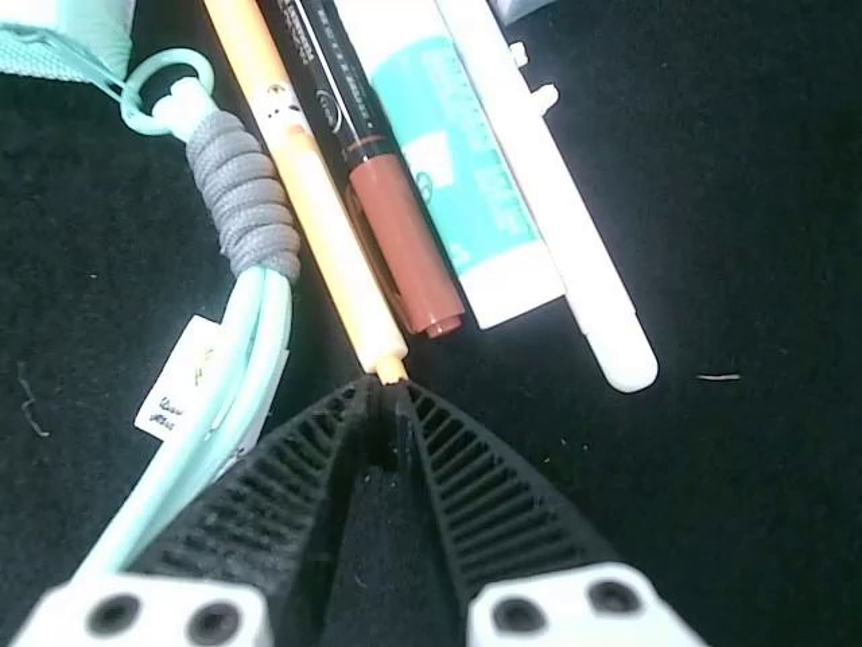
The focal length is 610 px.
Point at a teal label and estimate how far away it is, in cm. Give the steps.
Position in the image: (441, 127)
Edges: (406, 49), (498, 254)
Size in pixels = sqrt((498 - 406)^2 + (254 - 49)^2) = 225 px
True size ≈ 4.7 cm
Distance = focal length * true size / size in pixels = 610 * 4.7 / 225 = 12.7 cm
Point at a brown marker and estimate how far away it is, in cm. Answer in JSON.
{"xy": [433, 309], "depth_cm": 13.1}
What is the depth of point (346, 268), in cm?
13.2
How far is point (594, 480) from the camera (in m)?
0.139
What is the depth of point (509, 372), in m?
0.140
